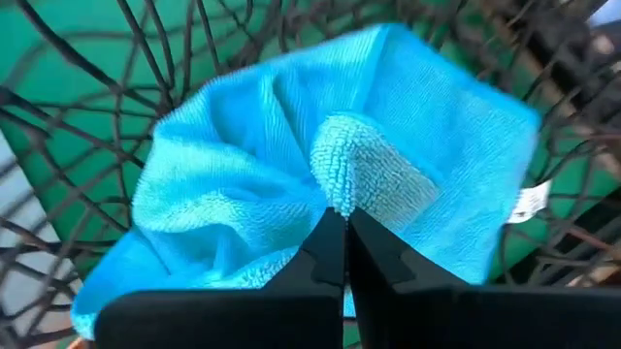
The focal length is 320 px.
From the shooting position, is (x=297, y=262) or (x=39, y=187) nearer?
(x=297, y=262)

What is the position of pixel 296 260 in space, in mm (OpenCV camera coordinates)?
(-3, 19, 68)

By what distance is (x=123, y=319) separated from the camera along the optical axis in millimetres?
34

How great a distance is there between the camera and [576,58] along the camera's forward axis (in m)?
0.161

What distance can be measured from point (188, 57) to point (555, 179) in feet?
0.789

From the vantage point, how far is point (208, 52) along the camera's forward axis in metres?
0.193

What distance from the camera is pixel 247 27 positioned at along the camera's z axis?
0.622 feet

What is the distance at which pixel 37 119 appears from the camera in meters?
0.204

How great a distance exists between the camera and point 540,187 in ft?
0.626

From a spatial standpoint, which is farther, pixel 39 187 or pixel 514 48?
pixel 39 187

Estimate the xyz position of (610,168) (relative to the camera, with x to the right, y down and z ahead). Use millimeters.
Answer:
(184, -4, 190)

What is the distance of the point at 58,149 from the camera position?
20.9 centimetres

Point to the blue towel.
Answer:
[389, 126]

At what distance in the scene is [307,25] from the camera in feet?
0.608

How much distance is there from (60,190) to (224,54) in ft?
0.484

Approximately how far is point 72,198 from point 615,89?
1.087ft

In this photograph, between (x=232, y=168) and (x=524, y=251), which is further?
(x=524, y=251)

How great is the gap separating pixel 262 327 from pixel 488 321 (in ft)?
0.082
